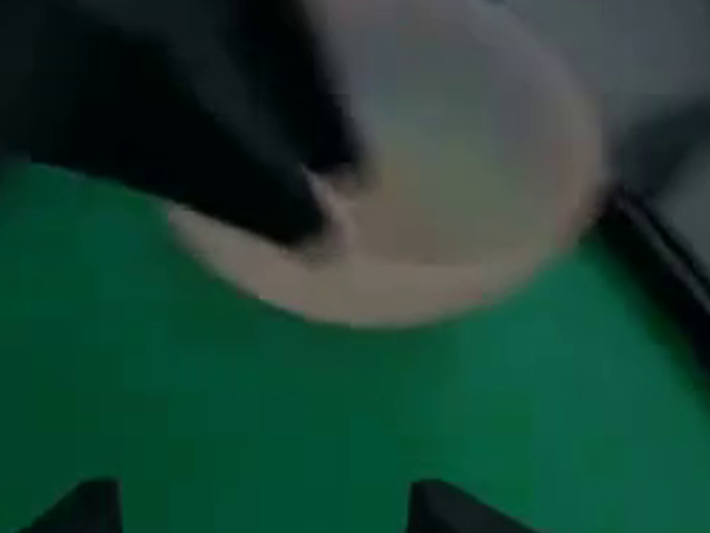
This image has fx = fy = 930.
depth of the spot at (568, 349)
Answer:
38.3 cm
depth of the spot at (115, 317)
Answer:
32.4 cm
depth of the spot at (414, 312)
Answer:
32.9 cm
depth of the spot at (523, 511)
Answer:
32.9 cm
